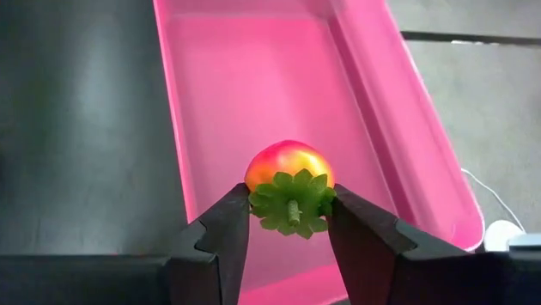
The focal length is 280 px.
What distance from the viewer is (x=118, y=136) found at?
0.199m

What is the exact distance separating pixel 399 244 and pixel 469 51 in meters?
2.232

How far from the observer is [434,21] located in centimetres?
179.7

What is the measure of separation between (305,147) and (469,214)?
16.1 cm

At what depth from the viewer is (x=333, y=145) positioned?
0.249m

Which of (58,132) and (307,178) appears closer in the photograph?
(307,178)

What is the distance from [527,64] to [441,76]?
0.872m

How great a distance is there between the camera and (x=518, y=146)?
1622 millimetres

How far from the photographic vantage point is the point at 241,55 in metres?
0.253

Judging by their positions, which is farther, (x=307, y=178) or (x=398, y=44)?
(x=398, y=44)

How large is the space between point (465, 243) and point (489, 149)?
68.34 inches

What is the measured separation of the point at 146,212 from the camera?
0.619ft

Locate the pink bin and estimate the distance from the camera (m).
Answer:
(252, 76), 0.249 m

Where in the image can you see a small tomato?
(288, 174)

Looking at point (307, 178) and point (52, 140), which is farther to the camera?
point (52, 140)

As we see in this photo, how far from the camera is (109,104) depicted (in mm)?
205

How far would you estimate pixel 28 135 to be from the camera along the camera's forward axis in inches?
7.18

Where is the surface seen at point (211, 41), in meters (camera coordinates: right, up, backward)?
(-0.053, 0.099, -0.249)

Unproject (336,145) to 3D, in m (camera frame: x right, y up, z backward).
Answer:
(0.058, 0.006, -0.250)
